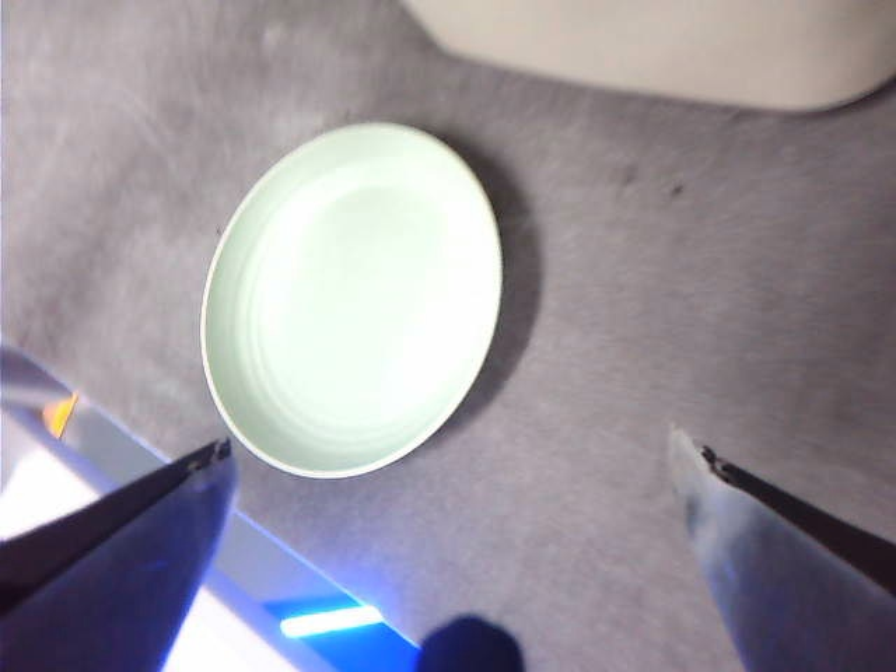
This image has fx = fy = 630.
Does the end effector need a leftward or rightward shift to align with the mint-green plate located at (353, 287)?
Left.
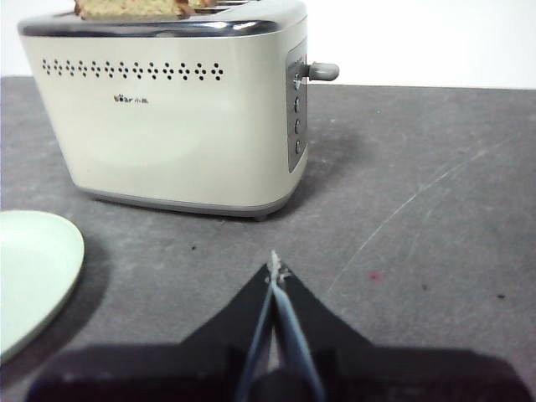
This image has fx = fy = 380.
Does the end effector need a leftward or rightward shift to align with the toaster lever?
Right.
